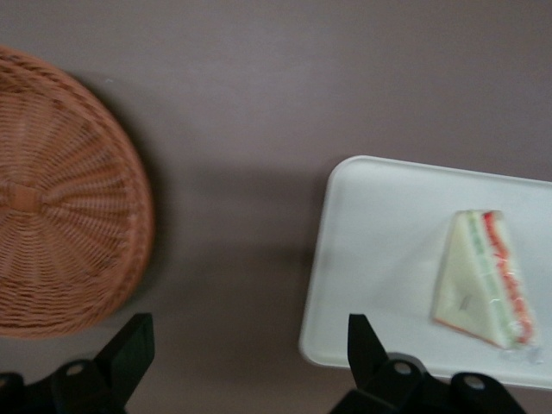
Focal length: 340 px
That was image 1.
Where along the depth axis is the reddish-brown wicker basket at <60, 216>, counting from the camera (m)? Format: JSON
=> {"result_m": 0.368}
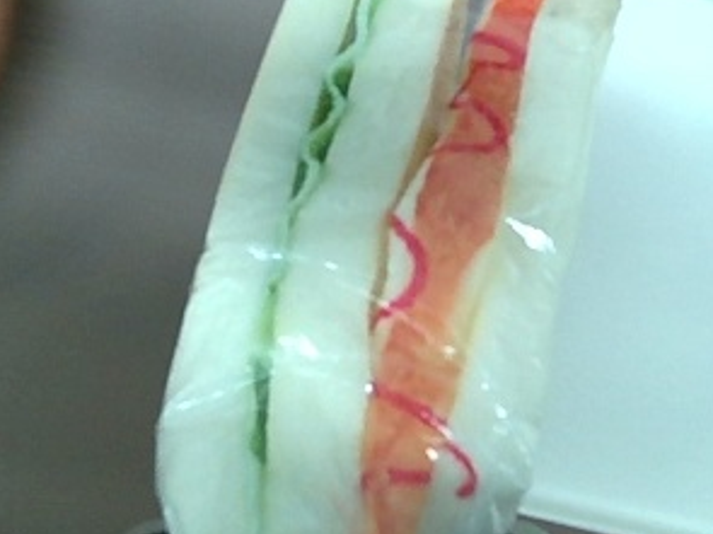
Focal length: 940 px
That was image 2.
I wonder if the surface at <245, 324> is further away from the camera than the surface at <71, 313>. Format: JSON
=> {"result": false}
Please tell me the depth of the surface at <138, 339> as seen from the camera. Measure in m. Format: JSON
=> {"result_m": 0.441}
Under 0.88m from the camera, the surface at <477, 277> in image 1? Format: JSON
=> {"result": true}
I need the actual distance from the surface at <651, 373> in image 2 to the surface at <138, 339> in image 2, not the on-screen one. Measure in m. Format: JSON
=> {"result_m": 0.240}
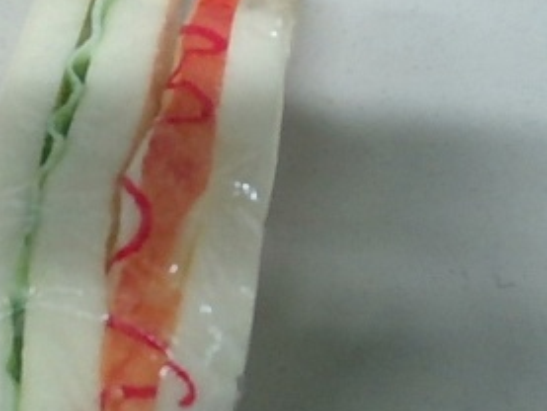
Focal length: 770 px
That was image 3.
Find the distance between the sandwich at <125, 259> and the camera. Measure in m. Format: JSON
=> {"result_m": 0.119}
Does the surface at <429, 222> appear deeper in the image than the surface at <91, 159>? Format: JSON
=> {"result": true}
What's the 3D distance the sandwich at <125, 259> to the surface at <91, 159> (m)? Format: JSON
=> {"result_m": 0.018}
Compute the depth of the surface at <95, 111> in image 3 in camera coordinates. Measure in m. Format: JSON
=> {"result_m": 0.128}
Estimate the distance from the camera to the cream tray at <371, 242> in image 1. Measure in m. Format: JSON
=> {"result_m": 0.392}
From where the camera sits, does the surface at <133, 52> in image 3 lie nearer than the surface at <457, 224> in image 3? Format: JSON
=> {"result": true}
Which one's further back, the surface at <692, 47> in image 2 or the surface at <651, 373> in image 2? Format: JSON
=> {"result": "surface at <651, 373> in image 2"}
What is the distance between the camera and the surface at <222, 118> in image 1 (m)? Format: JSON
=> {"result_m": 0.356}
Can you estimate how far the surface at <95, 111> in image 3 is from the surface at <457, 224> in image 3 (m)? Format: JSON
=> {"result_m": 0.107}
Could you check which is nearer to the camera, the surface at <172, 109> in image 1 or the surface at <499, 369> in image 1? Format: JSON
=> {"result": "surface at <172, 109> in image 1"}
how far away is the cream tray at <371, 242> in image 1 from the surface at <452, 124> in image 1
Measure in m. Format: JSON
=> {"result_m": 0.156}
